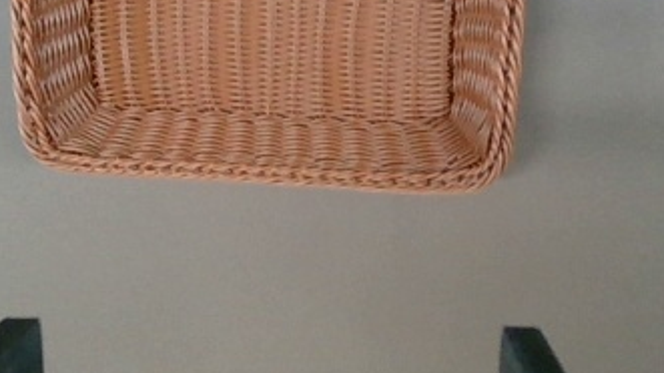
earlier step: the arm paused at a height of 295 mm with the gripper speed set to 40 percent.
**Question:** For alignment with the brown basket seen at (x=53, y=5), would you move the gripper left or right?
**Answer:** left

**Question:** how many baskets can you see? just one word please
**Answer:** one

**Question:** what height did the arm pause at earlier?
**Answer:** it paused at a height of 295 mm.

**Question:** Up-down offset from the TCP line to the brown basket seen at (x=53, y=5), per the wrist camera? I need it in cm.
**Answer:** up by 7.8 cm

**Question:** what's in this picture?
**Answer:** an empty woven basket sits on a plain grey surface, with two dark gripper tips poking in at the bottom edge.

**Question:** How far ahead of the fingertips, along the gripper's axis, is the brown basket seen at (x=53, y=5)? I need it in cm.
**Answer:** 39.9 cm

